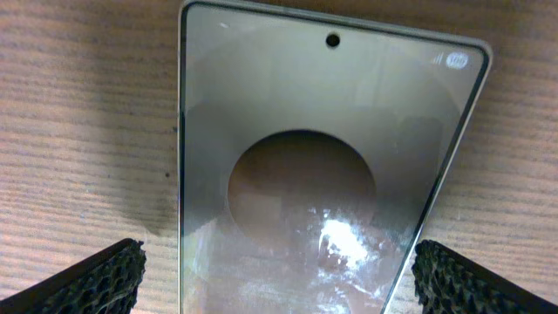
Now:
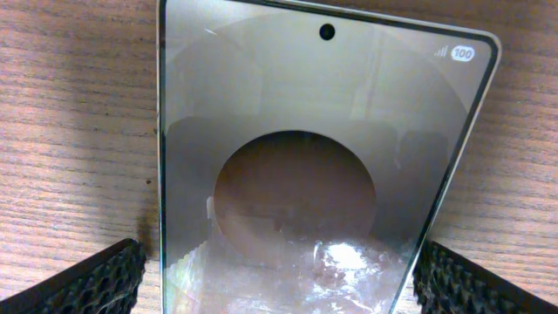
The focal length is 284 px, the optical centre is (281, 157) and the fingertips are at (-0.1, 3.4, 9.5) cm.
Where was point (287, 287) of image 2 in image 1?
[293, 272]
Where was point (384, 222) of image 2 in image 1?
[383, 214]
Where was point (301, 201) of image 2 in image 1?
[307, 194]
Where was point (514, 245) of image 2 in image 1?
[506, 236]
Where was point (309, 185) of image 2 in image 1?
[315, 179]
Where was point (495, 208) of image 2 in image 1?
[488, 201]
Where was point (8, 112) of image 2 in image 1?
[41, 111]
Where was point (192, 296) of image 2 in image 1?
[206, 279]
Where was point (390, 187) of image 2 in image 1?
[389, 181]
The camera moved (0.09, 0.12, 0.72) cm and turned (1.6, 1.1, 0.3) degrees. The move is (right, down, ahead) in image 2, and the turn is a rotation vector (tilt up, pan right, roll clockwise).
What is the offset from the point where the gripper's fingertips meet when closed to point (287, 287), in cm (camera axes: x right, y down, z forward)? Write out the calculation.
Match in image 1: (293, 272)
Lens distortion: small
Without the rotation = (293, 272) rotated by (-1.6, -1.1, -0.3) degrees = (288, 281)
Disparity in y = 281 − 287 = -6 px, too small to triangulate
Estimated depth ≈ 9.6 cm
Right of the camera = (x − centre x) × depth / focal length = (287 − 281) × 9.6 / 284 = 0.2 cm
Down from the camera = (y − centre y) × depth / focal length = (287 − 157) × 9.6 / 284 = 4.4 cm
Offset = (right, down, depth) − fingertips = (0.2, 4.4, 9.6) − (-0.1, 3.4, 9.5) = (0.3, 1.0, 0.1) cm
Between the fingers? yes
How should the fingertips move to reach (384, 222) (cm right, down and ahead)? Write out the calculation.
Match in image 1: (383, 214)
Lens distortion: small
Without the rotation = (383, 214) rotated by (-1.6, -1.1, -0.3) degrees = (378, 221)
Disparity in x = 378 − 384 = -6 px, too small to triangulate
Estimated depth ≈ 8.6 cm
Right of the camera = (x − centre x) × depth / focal length = (384 − 281) × 8.6 / 284 = 3.1 cm
Down from the camera = (y − centre y) × depth / focal length = (222 − 157) × 8.6 / 284 = 2.0 cm
Offset = (right, down, depth) − fingertips = (3.1, 2.0, 8.6) − (-0.1, 3.4, 9.5) = (3.2, -1.4, -0.9) cm
Between the fingers? maybe
